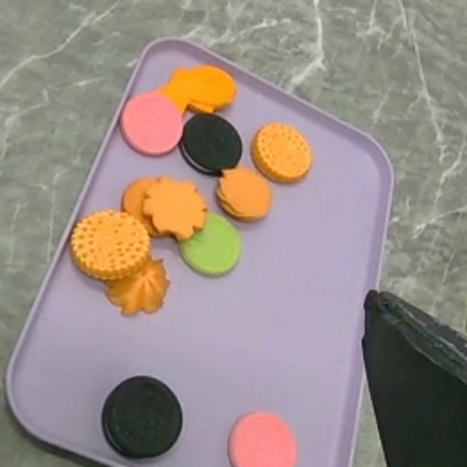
[request] Moving the black cookie located at column 210, row 144 only sideways to close the gap with the orange cookie located at column 110, row 242, does it go right or left?
[reply] left
[request] Which side of the black cookie located at column 210, row 144 would I tap, right or left as seen in the image, to move it closer to the orange cookie located at column 110, row 242?
[reply] right
